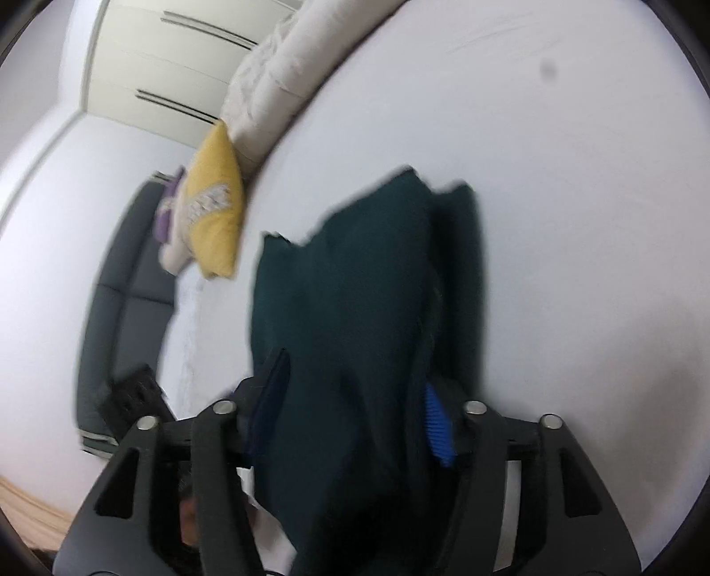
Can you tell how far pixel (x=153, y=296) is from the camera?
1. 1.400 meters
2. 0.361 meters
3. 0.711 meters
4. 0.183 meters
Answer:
1.
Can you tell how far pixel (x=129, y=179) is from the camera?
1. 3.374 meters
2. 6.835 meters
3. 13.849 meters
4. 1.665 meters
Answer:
4.
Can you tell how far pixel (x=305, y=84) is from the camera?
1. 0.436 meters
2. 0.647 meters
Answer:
1.
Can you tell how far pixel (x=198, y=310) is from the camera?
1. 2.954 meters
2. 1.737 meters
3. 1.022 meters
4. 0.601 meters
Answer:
3.
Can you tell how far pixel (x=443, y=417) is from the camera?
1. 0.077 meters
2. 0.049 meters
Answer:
1.
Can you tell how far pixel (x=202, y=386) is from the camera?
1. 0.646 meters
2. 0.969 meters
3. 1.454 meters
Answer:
1.
